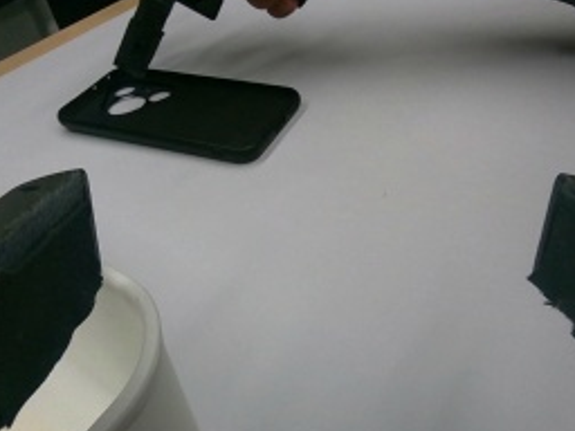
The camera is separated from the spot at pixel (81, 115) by 35.0 centimetres.
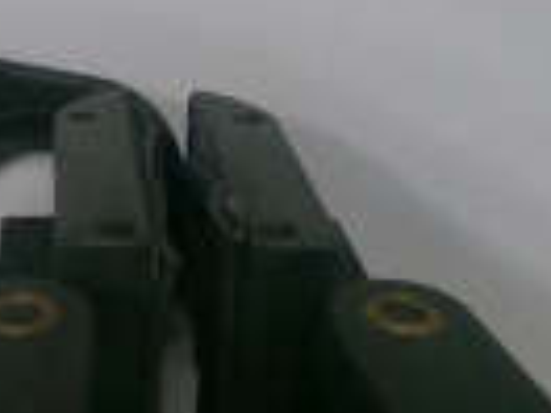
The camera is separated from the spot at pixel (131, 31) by 12.2 centimetres.
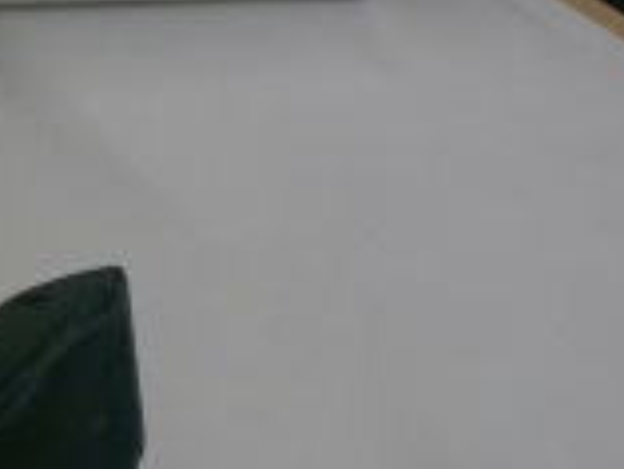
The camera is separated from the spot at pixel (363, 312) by 25.9 centimetres.
